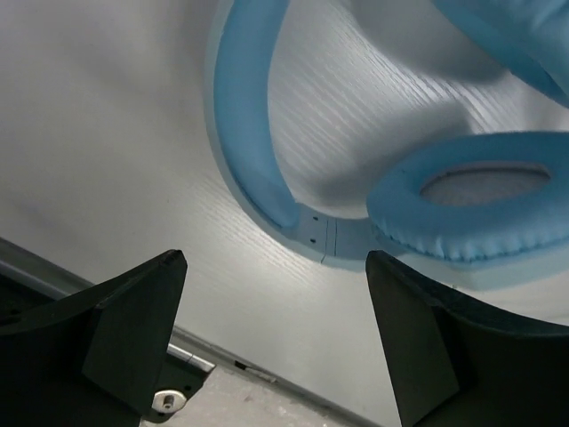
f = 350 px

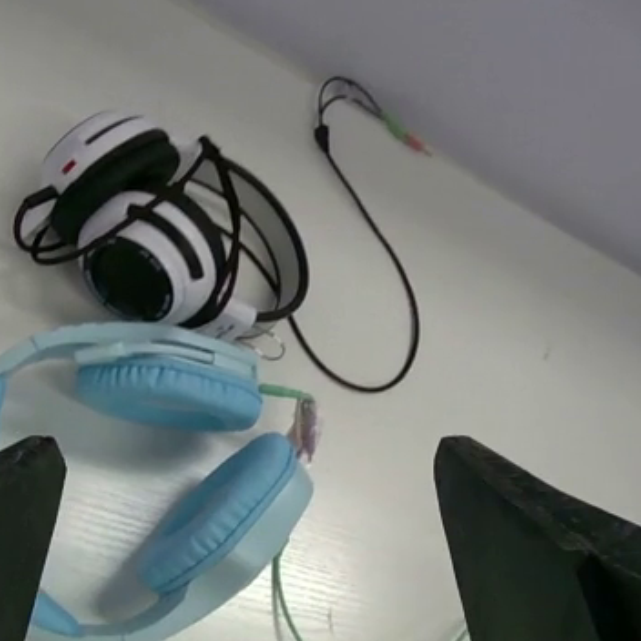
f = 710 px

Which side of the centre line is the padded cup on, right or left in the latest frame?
left
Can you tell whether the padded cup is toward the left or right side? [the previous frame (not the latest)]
right
